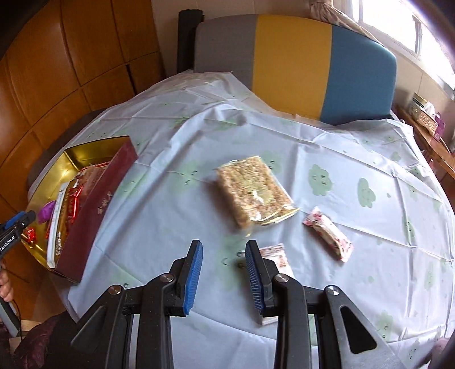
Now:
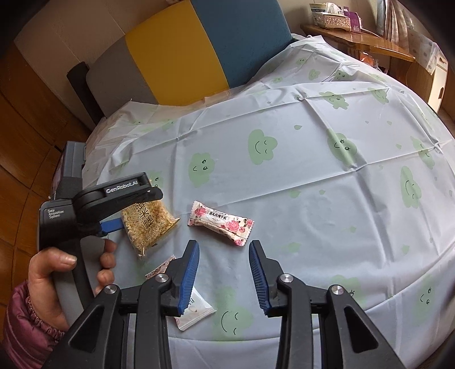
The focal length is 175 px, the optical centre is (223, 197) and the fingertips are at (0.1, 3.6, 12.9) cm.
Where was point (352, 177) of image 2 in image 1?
[407, 250]
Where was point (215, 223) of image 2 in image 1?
[333, 234]
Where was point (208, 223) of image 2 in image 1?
[328, 232]
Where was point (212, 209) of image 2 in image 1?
[331, 221]
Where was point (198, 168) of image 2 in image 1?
[317, 178]
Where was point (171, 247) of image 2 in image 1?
[279, 234]
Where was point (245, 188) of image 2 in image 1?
[352, 219]
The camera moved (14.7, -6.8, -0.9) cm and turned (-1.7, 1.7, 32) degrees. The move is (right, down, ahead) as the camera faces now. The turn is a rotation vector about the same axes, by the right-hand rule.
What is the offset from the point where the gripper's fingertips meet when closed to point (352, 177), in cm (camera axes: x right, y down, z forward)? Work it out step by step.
Match in image 1: (407, 250)
Lens distortion: too large to triangulate
Depth by eye ≈ 17.8 cm
Right of the camera ≈ 16.4 cm
Down from the camera ≈ -2.6 cm
From the fingertips = (right, down, depth) - fingertips = (16.4, -2.6, 17.8) - (0.1, 3.6, 12.9) = (16.3, -6.2, 4.9) cm
Between the fingers? no
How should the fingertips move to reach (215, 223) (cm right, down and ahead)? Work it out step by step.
Match in image 1: (333, 234)
Lens distortion: too large to triangulate
Depth by eye ≈ 20.3 cm
Right of the camera = (x - centre x) · depth / focal length = (215 - 223) · 20.3 / 175 = -0.9 cm
Down from the camera = (y - centre y) · depth / focal length = (223 - 197) · 20.3 / 175 = 3.0 cm
From the fingertips = (right, down, depth) - fingertips = (-0.9, 3.0, 20.3) - (0.1, 3.6, 12.9) = (-1.0, -0.6, 7.4) cm
Between the fingers? no
